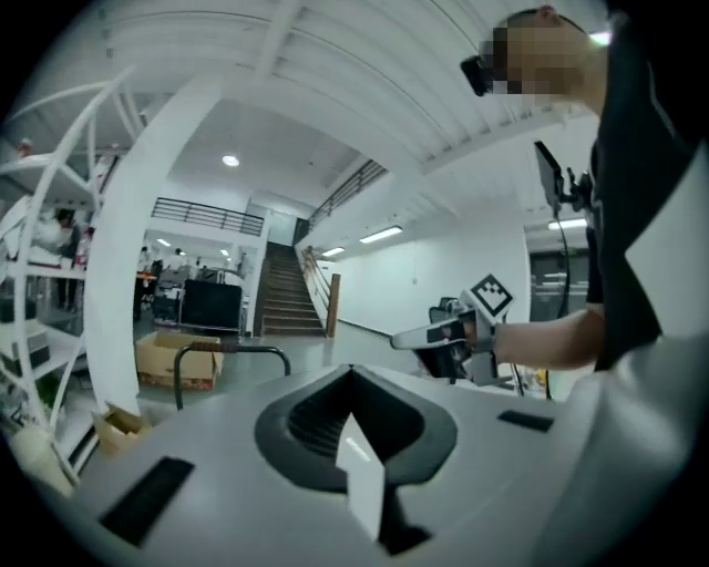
* **camera-to-spot at [392, 321] distance:** 3.57 m
* **camera proximity the spot at [432, 168] vs the spot at [363, 282]:** the spot at [432, 168]
* **estimated depth of the spot at [298, 316]:** 3.38 m
* **deeper object, the spot at [455, 222] vs the spot at [343, 362]:** the spot at [455, 222]
* **depth reading for the spot at [429, 141]:** 1.43 m
* **measured distance the spot at [432, 168] to the spot at [298, 316]:** 3.38 m
